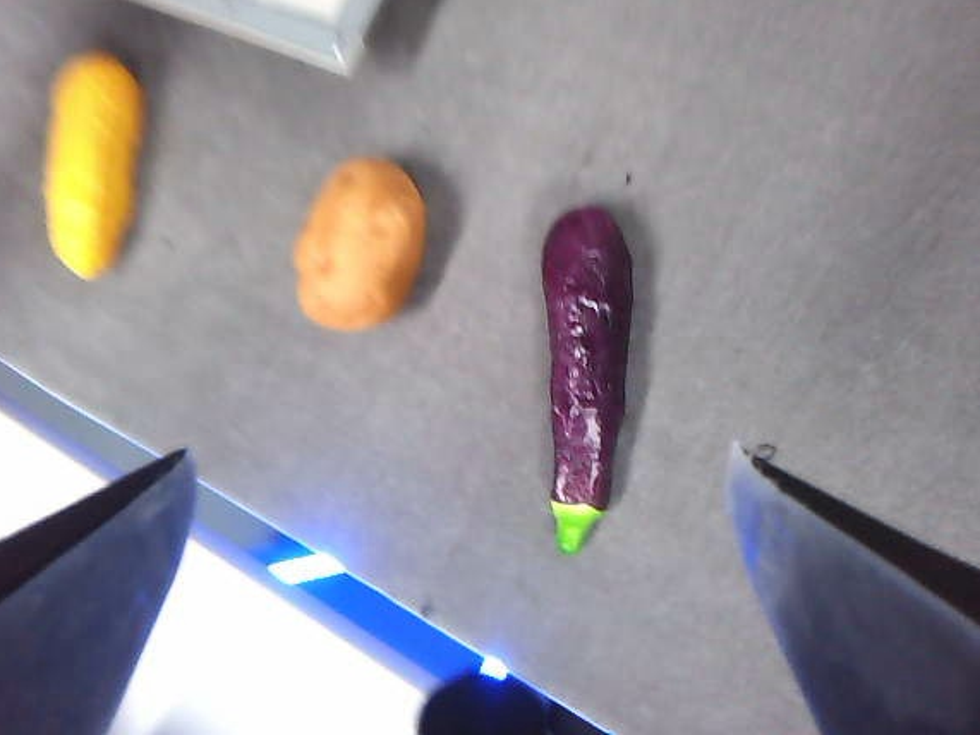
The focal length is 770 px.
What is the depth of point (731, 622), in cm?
8.1
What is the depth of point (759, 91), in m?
0.386
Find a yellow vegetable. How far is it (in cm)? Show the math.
Position in the image: (93, 141)
Edge pixels: (80, 276), (102, 54)
Span in pixels = sqrt((102 - 80)^2 + (276 - 54)^2) = 223 px
Real span ≈ 13.4 cm
Depth = focal length * real span / span in pixels = 770 * 13.4 / 223 = 46.3 cm
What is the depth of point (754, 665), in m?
0.077
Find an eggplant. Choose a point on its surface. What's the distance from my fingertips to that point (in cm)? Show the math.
Where the fingertips would meet: at (471, 470), depth ≈ 13.4 cm
Eggplant: at (586, 255), depth ≈ 36.5 cm
Forward = object depth - fingertip depth = 36.5 - 13.4 = 23.1 cm
Right of the fingertips ≈ 5.4 cm
Down from the fingertips ≈ -5.7 cm
Total distance = sqrt(forward^2 + right^2 + down^2) = sqrt(23.1^2 + 5.4^2 + (-5.7)^2) = 24.4 cm
